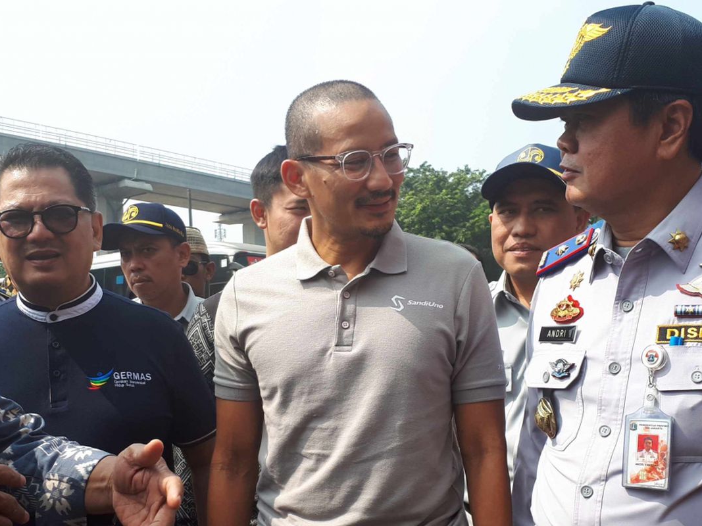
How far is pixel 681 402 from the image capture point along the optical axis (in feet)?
6.03

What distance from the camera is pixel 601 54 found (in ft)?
6.98

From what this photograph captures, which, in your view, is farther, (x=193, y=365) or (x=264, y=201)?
(x=264, y=201)

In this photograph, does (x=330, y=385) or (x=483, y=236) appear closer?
(x=330, y=385)

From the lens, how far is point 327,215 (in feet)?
7.50

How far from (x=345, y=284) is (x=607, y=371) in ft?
2.62

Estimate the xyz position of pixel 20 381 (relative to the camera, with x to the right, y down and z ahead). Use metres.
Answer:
(-1.08, 0.39, 2.35)

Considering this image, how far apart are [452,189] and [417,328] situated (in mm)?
33760

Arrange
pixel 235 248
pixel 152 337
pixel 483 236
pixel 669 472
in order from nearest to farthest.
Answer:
pixel 669 472 < pixel 152 337 < pixel 235 248 < pixel 483 236

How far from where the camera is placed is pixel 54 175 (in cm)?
258

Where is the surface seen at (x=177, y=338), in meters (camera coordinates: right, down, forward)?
(-0.64, 0.28, 2.63)

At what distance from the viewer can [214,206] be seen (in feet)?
131

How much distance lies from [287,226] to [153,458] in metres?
1.79

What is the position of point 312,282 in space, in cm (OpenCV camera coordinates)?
(-12, 6, 224)

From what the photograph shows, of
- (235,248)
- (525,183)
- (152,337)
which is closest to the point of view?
(152,337)

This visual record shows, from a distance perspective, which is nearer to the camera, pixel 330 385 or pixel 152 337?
pixel 330 385

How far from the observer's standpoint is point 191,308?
464cm

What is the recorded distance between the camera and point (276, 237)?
351 cm

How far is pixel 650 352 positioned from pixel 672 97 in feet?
2.40

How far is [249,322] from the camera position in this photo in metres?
2.22

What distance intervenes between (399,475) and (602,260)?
0.90 m

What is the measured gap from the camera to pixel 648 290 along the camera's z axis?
2.03 metres

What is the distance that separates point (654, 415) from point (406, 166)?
3.43 ft
